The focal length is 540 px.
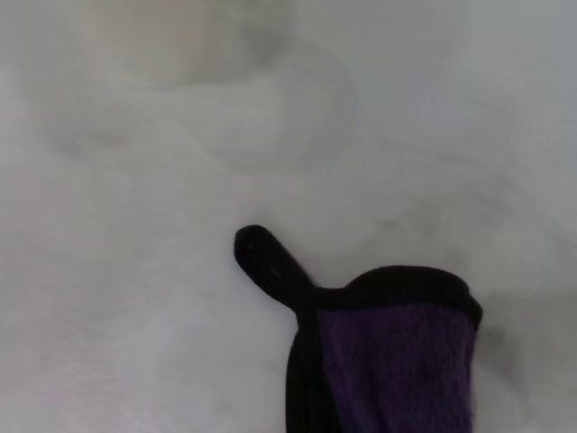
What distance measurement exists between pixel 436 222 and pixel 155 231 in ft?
0.378

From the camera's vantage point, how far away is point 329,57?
0.818 ft

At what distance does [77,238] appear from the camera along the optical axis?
224 mm

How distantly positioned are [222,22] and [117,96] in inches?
2.34

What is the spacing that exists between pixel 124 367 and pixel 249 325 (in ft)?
0.161

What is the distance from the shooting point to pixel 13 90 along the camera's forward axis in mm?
246

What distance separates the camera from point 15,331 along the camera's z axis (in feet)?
0.697

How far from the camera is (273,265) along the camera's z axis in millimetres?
212

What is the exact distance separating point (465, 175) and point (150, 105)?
0.458ft

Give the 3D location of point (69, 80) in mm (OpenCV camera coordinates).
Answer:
(-101, -61, 247)

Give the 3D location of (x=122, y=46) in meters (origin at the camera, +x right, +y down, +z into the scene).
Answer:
(-0.079, -0.078, 0.251)

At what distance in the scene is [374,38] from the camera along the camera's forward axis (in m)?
0.252

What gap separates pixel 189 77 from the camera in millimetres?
246

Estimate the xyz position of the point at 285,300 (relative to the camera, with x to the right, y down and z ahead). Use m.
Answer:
(-0.004, 0.032, 0.210)

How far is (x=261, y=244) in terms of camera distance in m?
0.215

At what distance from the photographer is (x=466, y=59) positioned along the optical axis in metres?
0.248

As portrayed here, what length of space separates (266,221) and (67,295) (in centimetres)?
8.3

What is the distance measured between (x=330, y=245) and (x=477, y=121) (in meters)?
0.086
